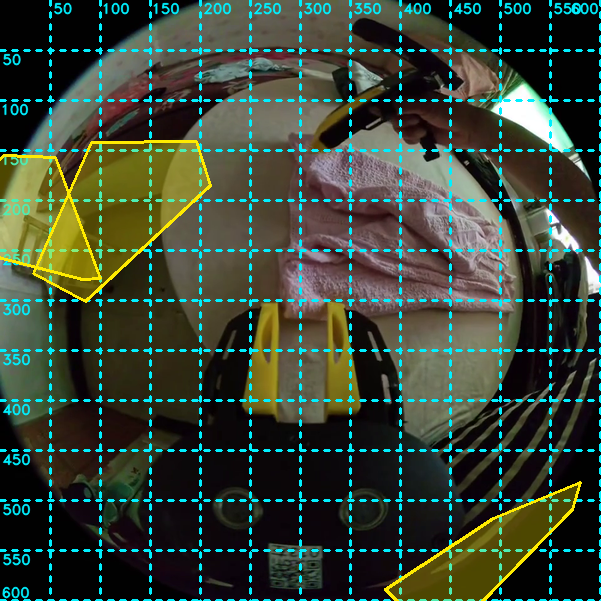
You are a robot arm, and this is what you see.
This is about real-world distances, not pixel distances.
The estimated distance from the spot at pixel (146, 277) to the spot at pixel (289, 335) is 1.073 m.
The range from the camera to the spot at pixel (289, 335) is 0.167 m.
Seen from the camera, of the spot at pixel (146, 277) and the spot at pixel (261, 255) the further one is the spot at pixel (146, 277).
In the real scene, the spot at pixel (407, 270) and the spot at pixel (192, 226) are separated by 0.244 m, point to point.
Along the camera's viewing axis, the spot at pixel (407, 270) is 0.174 m out.
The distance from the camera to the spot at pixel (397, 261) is 0.174 m.
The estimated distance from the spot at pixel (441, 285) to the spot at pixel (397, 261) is 0.085 m.
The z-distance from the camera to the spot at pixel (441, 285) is 0.190 m.
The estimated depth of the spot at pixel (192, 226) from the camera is 0.159 m.
